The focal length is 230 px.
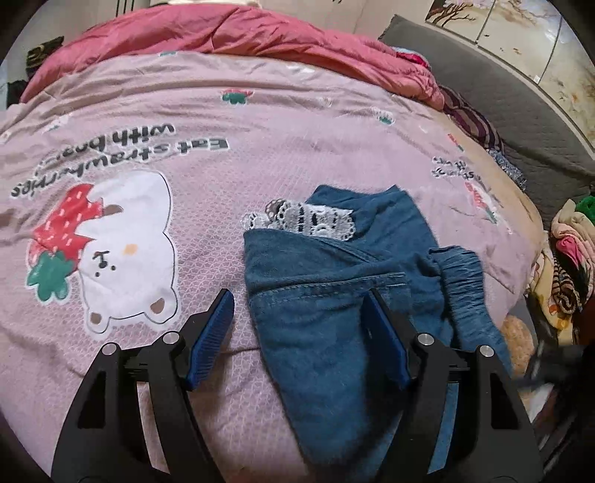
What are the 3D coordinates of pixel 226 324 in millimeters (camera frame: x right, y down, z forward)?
(-35, 43, 103)

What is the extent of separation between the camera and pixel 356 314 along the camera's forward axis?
0.115 m

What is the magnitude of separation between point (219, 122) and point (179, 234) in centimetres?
16.1

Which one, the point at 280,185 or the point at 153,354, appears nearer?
the point at 153,354

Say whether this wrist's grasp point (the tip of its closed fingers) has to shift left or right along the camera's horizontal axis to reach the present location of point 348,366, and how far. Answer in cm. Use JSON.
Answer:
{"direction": "right", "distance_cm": 2.6}

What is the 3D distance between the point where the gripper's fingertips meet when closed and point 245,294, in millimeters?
31

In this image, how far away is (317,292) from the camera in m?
0.113

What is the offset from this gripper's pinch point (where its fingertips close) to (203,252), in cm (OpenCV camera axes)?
(-6.1, -2.5, 1.1)

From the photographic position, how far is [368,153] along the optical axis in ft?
0.979

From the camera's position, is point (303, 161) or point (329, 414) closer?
point (329, 414)

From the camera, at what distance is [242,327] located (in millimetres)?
120

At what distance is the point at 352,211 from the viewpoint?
0.170m

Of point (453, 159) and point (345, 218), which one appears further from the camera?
point (453, 159)

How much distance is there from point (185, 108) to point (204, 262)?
0.218 m

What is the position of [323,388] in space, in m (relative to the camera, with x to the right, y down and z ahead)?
(0.013, 0.073, 0.092)

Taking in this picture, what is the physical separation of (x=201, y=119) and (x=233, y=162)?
87mm

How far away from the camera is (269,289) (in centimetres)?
10.9

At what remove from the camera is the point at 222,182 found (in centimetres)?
18.4

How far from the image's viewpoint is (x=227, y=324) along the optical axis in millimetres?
105

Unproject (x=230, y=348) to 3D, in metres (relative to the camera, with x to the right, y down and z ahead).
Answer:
(-0.036, 0.061, 0.111)

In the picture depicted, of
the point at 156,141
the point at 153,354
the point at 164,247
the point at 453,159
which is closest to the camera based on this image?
the point at 153,354

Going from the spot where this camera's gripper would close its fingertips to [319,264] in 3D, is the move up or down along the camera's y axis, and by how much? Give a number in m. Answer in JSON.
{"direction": "up", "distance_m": 0.020}

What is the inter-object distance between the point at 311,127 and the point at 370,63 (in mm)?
705

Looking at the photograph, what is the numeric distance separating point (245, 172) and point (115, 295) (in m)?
0.149

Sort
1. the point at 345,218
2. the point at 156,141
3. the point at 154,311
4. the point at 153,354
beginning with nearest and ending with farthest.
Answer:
the point at 153,354 < the point at 154,311 < the point at 345,218 < the point at 156,141

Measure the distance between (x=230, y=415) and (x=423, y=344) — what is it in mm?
102

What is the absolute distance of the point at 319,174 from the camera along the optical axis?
232mm
